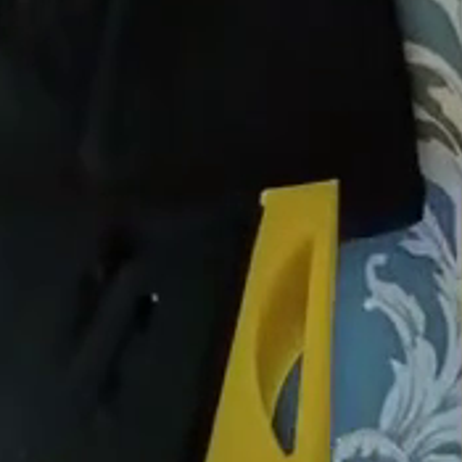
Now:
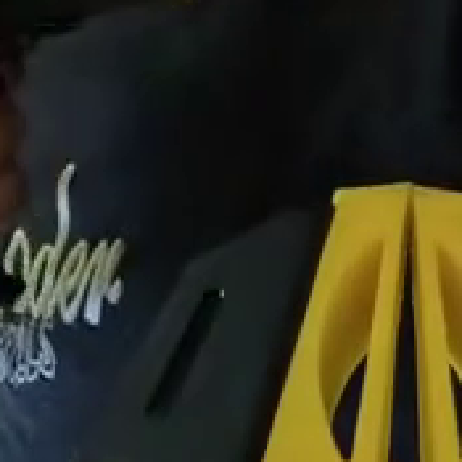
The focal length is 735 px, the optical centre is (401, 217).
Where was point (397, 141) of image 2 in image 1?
[100, 247]
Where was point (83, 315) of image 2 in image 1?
out of view
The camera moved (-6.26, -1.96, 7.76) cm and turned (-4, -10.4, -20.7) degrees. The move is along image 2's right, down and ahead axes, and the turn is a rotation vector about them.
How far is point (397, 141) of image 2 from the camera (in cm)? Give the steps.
Match in image 1: (100, 247)
Lens distortion: too large to triangulate
Depth ≈ 22.8 cm
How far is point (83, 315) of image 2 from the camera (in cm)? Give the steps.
Match in image 1: out of view, so can't triangulate
Depth ≈ 31.8 cm
